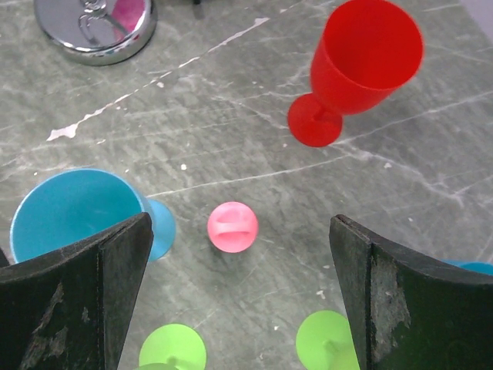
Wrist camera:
Looking at the image, how far left or right of the fingertips is the small pink knob at <232, 223>? Answer in a sentence.
That's 1.3cm to the left.

How much reach is still needed along the approach axis to get level with the small pink knob at <232, 223>? Tell me briefly.
4.5cm more.

